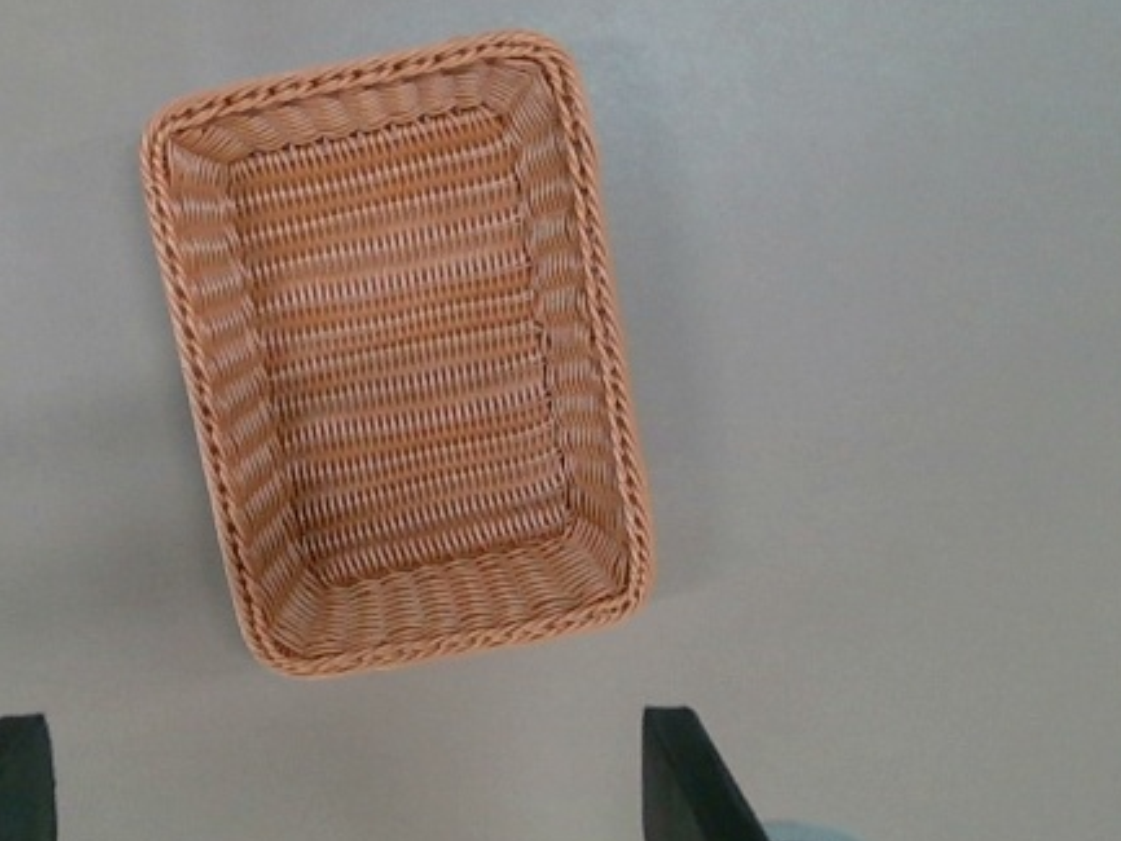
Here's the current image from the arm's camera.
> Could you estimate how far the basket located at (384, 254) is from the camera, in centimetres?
I'd say 60.9 cm.
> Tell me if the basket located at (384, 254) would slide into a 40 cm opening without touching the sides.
yes
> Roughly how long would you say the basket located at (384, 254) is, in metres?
Roughly 0.341 m at its longest.
